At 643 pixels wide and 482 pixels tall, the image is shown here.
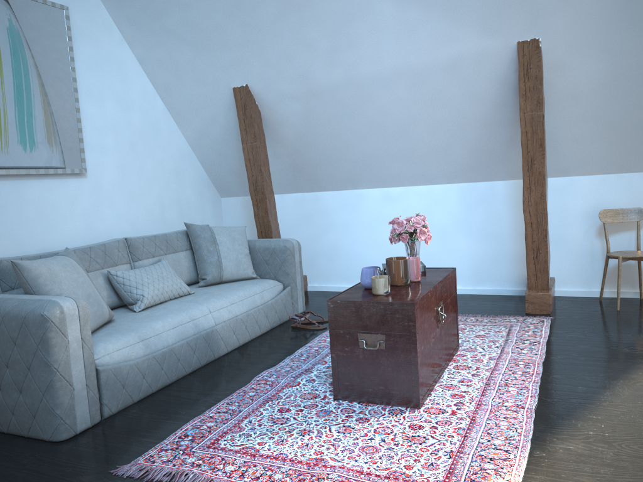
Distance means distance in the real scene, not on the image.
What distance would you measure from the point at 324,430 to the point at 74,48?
10.9 ft

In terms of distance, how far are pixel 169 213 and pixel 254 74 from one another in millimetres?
1462

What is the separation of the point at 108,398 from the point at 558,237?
349 cm

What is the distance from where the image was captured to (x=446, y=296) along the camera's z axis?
303 centimetres

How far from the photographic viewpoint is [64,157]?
393 cm

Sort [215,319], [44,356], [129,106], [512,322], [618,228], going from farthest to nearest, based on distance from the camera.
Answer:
[129,106] > [618,228] > [512,322] > [215,319] > [44,356]

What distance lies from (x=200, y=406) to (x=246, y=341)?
1.04 meters

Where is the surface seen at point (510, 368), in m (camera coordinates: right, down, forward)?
(0.99, 0.67, 2.93)

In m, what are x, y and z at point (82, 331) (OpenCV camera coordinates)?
(-1.07, 0.41, 2.50)

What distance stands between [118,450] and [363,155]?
3165mm

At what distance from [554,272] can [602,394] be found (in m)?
2.09

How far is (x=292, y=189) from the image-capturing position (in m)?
5.33

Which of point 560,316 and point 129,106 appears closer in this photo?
point 560,316

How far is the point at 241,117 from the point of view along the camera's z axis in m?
4.63

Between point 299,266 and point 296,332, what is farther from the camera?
point 299,266

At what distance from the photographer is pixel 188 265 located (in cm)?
412

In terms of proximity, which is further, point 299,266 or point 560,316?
point 299,266

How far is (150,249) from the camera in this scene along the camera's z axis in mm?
3838

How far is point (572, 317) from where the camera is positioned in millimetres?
3831

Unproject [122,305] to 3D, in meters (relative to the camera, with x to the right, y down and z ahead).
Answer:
(-1.26, 0.41, 3.52)

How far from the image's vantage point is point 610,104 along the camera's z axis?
3.80 metres

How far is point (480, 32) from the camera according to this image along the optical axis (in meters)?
3.68

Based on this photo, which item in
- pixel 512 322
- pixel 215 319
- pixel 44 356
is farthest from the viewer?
pixel 512 322
